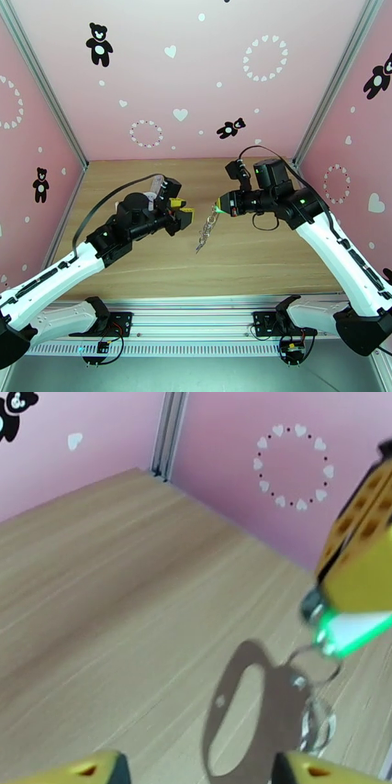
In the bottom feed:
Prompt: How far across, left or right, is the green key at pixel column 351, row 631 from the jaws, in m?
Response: Right by 0.057 m.

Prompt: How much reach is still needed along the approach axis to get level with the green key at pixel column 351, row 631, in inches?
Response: 2.3 in.

